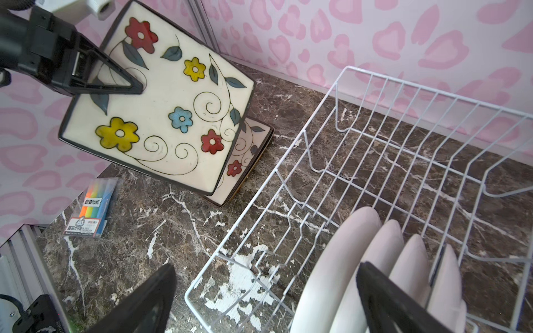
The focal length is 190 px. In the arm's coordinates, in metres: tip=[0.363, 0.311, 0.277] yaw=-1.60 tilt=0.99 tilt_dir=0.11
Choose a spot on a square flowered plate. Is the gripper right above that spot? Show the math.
Square flowered plate: at (161, 100)
Where the gripper would land: (293, 275)
Offset right in the picture: about -0.173 m
Offset up in the picture: about 0.221 m
Picture right, in the arm's axes = (cos(yaw), sin(yaw)) = (cos(-1.60), sin(-1.60)) = (-0.029, -1.000)
Picture up, in the arm's axes = (-sin(yaw), cos(yaw)) = (1.000, -0.029)
Move = offset right * picture right + offset up * picture up = -0.173 * (-0.029, -1.000) + 0.221 * (1.000, -0.029) = (0.226, 0.167) m
Target = tip + move = (0.363, 0.311) + (0.226, 0.167) = (0.589, 0.478) m
Length of the move = sqrt(0.226^2 + 0.167^2) = 0.281 m
Lined up (within 0.02 m)? 0.281 >= 0.02, so no
